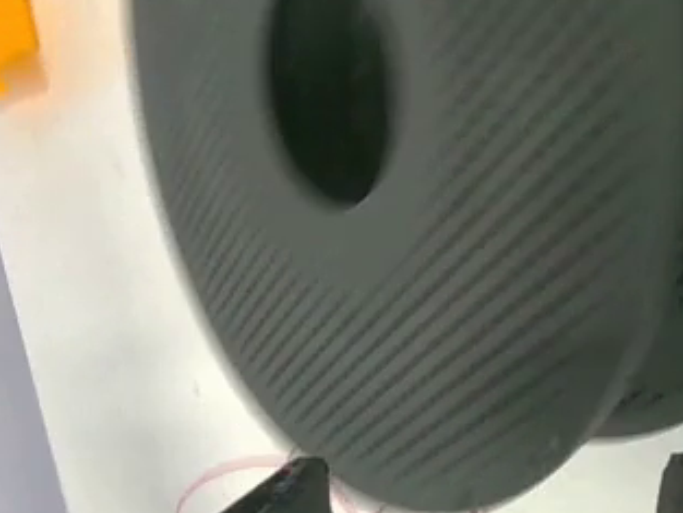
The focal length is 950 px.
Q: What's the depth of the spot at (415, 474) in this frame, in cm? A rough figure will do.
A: ~22 centimeters.
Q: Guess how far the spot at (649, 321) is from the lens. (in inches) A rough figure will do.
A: ~6 inches.
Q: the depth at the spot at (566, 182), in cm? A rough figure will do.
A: ~16 centimeters.
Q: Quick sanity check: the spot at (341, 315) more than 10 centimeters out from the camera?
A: Yep.
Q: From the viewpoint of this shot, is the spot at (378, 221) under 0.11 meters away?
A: Nope.
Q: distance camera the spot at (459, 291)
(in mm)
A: ~190 millimeters.
